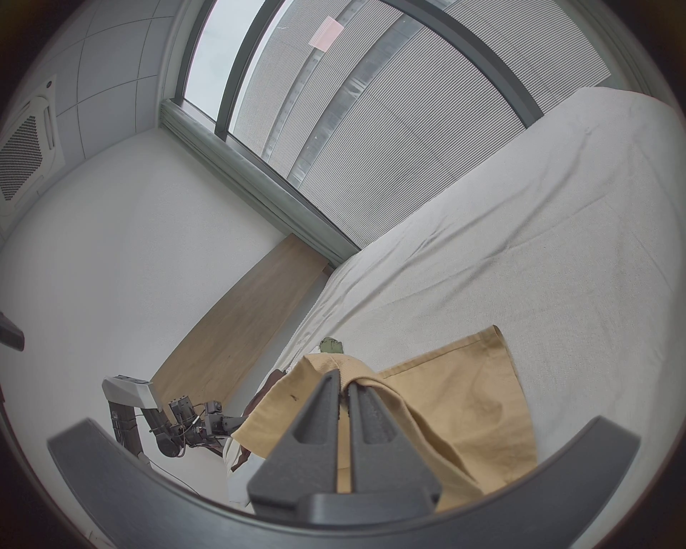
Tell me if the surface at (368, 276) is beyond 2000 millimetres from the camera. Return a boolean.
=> false
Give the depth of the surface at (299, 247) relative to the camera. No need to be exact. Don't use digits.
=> one thousand four hundred thirty-three millimetres
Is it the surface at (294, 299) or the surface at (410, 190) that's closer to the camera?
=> the surface at (410, 190)
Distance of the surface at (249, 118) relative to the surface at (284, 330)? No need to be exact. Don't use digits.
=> one thousand five hundred ninety millimetres
